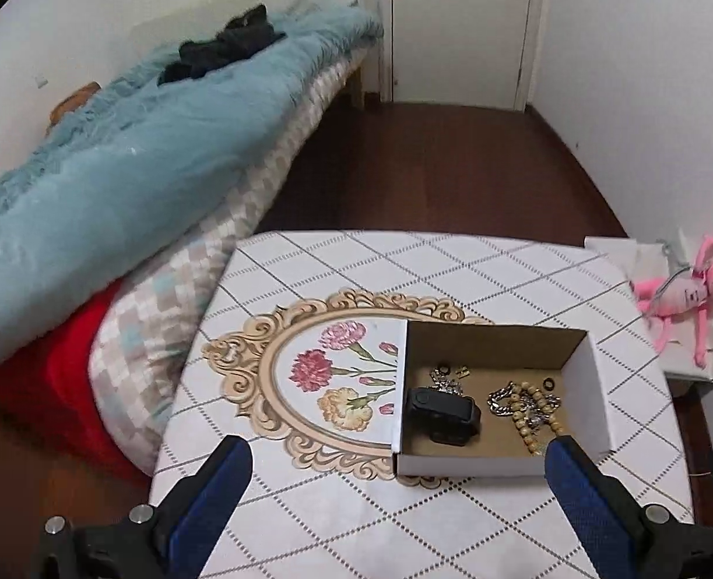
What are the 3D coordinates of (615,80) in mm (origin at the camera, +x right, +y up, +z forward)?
(944, 856, 930)

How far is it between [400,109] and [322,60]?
103.5cm

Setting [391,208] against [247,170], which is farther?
[391,208]

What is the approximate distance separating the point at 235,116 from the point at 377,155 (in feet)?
3.556

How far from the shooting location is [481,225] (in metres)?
1.187

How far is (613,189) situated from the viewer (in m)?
1.091

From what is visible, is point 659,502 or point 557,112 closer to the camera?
point 659,502

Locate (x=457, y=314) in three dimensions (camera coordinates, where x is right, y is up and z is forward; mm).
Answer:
(113, -28, 390)

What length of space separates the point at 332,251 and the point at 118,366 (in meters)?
0.312

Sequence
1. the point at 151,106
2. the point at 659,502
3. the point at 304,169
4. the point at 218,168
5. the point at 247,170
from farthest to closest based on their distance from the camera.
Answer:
the point at 304,169, the point at 151,106, the point at 247,170, the point at 218,168, the point at 659,502

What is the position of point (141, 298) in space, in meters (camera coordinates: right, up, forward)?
(-0.283, -0.003, 0.410)

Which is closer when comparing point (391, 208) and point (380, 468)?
point (380, 468)

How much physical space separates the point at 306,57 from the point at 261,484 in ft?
3.757

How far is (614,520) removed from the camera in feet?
0.175

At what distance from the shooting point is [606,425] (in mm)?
220

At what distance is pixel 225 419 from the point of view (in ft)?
1.075

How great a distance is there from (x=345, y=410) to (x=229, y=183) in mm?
425

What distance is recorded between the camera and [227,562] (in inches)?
9.09

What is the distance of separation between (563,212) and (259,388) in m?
1.336

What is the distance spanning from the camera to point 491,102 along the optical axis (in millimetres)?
1973

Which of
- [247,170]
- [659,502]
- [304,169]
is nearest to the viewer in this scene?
[659,502]

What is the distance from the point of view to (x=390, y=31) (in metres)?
1.708

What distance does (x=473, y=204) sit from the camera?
1.272 meters
